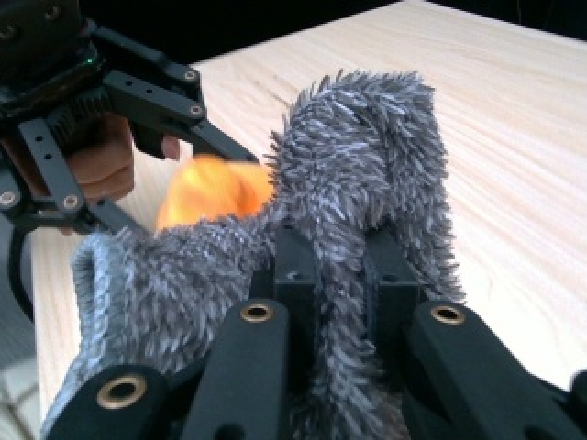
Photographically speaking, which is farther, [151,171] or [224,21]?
[224,21]

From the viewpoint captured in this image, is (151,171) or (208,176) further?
(151,171)

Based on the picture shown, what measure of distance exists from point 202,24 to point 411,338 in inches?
27.18

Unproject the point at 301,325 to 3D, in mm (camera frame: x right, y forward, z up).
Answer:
(2, 76, -20)

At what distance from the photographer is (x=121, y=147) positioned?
217 millimetres

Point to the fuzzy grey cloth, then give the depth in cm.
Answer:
(360,154), 8.9 cm

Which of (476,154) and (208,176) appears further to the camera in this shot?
(476,154)

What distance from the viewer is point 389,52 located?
50.0cm

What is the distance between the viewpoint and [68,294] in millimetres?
263

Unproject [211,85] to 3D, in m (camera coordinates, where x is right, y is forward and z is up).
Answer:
(-0.100, 0.487, 0.165)

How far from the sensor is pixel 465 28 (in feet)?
1.75

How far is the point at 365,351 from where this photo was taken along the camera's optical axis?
78 mm

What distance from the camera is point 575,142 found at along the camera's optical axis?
0.32 metres

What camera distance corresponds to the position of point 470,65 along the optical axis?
0.45m

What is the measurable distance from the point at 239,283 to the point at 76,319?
0.674 ft

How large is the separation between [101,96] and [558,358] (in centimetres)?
25.6

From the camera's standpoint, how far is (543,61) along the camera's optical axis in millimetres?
435

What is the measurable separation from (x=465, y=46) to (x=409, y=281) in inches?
19.86
